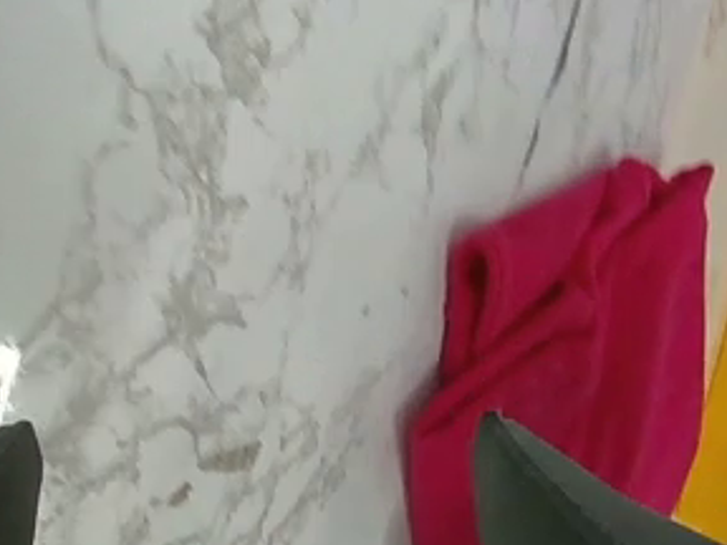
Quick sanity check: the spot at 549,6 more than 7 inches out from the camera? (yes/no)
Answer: yes
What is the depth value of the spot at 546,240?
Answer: ~15.3 inches
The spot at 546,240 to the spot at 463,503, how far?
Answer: ~4.1 inches
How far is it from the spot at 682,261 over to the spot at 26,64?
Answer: ~13.2 inches
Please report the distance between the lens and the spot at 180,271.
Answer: ~10.1 inches
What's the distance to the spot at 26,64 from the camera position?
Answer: ~8.2 inches
